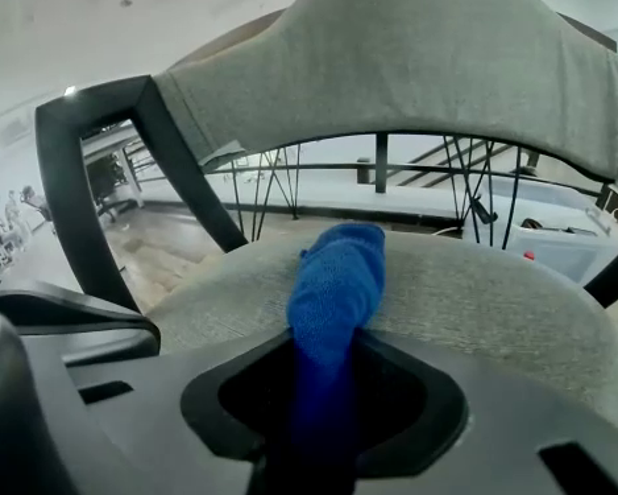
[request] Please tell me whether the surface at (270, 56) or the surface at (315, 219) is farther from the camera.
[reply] The surface at (315, 219)
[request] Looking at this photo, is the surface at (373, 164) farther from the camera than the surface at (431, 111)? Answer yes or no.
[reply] Yes
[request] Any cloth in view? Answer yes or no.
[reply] Yes
